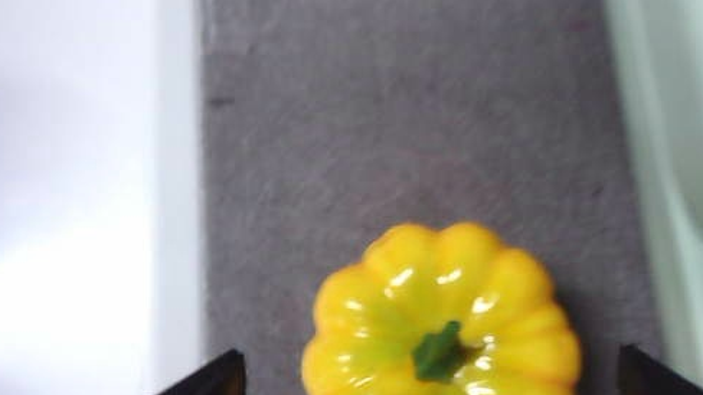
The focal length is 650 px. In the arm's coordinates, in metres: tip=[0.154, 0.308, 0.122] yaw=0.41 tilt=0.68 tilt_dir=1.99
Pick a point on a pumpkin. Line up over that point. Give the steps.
Pumpkin: at (442, 364)
Where the gripper would land: (433, 382)
Gap right in the picture ≈ 0.003 m
Gap up in the picture ≈ 0.005 m
Picture right, in the arm's axes = (cos(yaw), sin(yaw)) = (cos(0.41), sin(0.41)) = (0.917, 0.399)
Picture up, in the arm's axes = (-sin(yaw), cos(yaw)) = (-0.399, 0.917)
Move = gap right * picture right + gap up * picture up = 0.003 * (0.917, 0.399) + 0.005 * (-0.399, 0.917) = (0.001, 0.006) m
Goal = tip + move = (0.154, 0.308) + (0.001, 0.006) = (0.155, 0.314) m
Length of the move = sqrt(0.001^2 + 0.006^2) = 0.006 m
Lined up before the move (within 0.02 m)? 0.006 < 0.02, so yes
